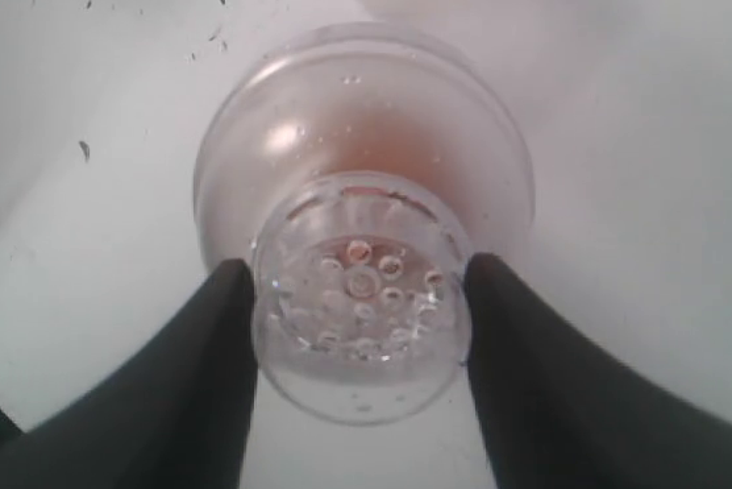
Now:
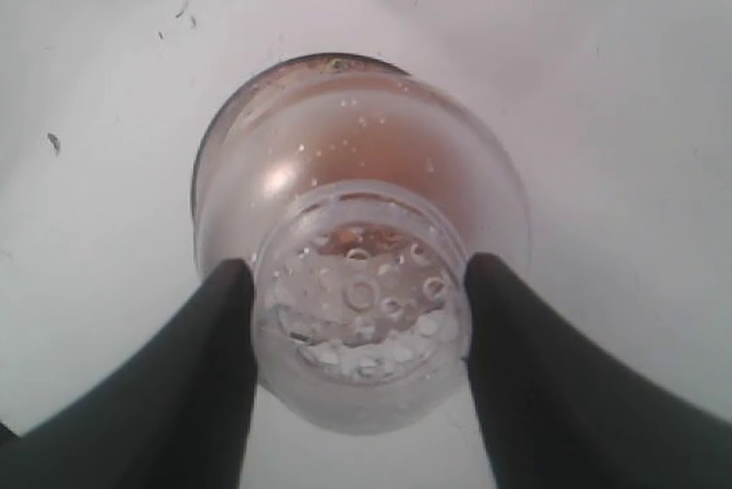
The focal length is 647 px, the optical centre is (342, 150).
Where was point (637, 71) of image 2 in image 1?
[637, 118]
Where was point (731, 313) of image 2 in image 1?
[717, 354]
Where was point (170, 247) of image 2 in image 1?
[185, 256]
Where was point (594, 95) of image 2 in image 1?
[595, 138]
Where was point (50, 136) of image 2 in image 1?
[81, 143]
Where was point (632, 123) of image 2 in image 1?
[630, 166]
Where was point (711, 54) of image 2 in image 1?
[706, 107]
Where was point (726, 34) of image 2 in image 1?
[721, 90]
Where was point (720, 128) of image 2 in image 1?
[713, 177]
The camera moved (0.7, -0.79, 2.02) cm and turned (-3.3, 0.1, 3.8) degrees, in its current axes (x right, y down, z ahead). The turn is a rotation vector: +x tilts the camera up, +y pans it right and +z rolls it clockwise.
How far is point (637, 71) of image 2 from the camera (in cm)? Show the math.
Match in image 1: (637, 118)
Lens distortion: small
With the camera's turn undone = (637, 118) rotated by (3.3, -0.1, -3.8) degrees = (633, 61)
Shift in y = 61 − 71 = -10 px
Pixels from centre = 61 − 150 = -89 px
Depth = (focal length × move down − pixels from centre × move ahead) ÷ shift = (647 × (-0.79) − (-89) × 2.02) ÷ (-10) = (-511.13 − (-179.78)) ÷ (-10) = -331.35 ÷ (-10) = 33.1 cm
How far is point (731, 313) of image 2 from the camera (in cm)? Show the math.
Match in image 1: (717, 354)
Lens distortion: small
With the camera's turn undone = (717, 354) rotated by (3.3, -0.1, -3.8) degrees = (721, 289)
Shift in y = 289 − 313 = -24 px
Pixels from centre = 289 − 150 = 139 px
Depth = (focal length × move down − pixels from centre × move ahead) ÷ shift = (647 × (-0.79) − 139 × 2.02) ÷ (-24) = (-511.13 − 280.78) ÷ (-24) = -791.91 ÷ (-24) = 33.0 cm
